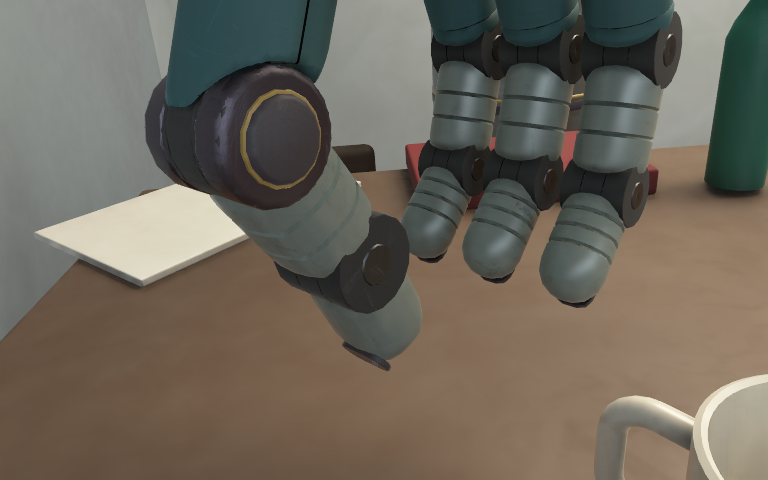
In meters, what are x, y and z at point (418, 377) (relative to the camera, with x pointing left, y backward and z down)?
(-0.021, -0.368, 0.083)

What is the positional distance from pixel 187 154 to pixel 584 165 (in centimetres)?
15.4

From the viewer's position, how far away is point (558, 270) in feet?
0.747

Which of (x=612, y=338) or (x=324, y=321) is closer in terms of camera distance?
(x=612, y=338)

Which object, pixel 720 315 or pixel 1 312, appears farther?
pixel 1 312

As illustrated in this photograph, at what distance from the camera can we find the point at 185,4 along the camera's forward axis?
140 mm

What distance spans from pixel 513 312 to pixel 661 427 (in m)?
0.218

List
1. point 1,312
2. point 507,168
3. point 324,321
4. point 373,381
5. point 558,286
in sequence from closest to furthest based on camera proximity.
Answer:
1. point 558,286
2. point 507,168
3. point 373,381
4. point 324,321
5. point 1,312

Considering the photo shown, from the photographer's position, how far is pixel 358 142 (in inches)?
125.64

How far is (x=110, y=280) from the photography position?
0.519 meters

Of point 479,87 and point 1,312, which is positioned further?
point 1,312

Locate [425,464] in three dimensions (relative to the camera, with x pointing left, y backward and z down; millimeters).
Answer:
(-21, -303, 112)

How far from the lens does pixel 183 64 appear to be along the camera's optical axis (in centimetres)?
14.0

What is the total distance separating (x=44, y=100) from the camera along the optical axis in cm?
137.1

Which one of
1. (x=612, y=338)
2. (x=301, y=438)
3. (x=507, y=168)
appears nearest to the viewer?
(x=507, y=168)

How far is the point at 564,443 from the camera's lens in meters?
0.310

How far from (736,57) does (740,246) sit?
184 mm

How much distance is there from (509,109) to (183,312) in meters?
0.309

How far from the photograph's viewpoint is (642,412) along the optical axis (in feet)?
0.704

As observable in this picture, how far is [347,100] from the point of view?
10.172ft

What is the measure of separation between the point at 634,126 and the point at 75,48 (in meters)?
1.642

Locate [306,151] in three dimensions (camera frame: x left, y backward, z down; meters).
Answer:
(0.019, -0.147, -0.021)

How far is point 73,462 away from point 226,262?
23.8cm
